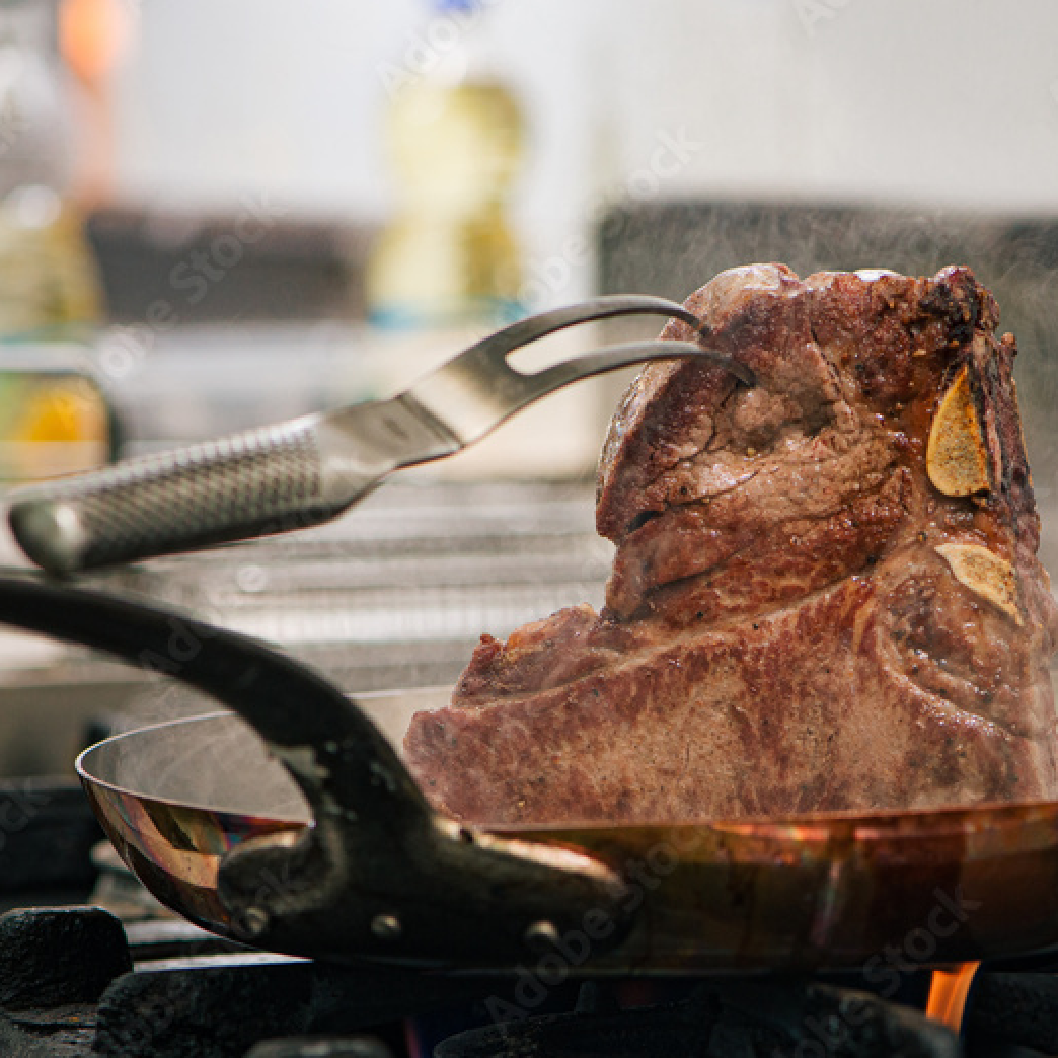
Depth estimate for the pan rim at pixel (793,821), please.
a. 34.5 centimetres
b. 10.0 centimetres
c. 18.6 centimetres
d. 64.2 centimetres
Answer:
d
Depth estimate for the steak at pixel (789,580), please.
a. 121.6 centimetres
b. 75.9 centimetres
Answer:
b
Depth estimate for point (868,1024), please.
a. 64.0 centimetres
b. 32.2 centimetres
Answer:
a
